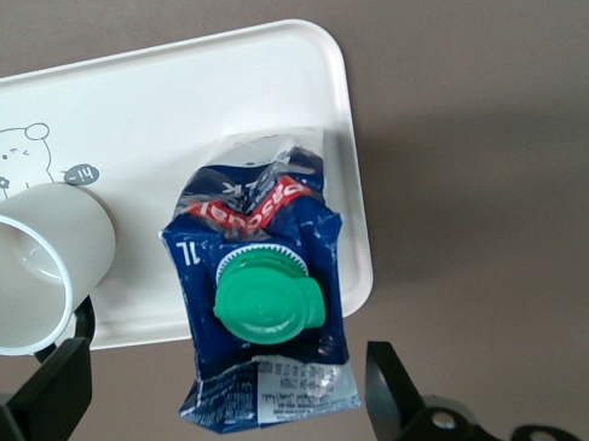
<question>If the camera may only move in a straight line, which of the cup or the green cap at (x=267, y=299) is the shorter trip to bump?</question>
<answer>The green cap.</answer>
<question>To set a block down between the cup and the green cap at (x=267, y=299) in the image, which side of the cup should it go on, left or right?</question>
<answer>Right.</answer>
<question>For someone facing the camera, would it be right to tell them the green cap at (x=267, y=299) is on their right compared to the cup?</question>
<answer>No.</answer>
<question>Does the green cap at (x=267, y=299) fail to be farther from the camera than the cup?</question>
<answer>Yes.</answer>
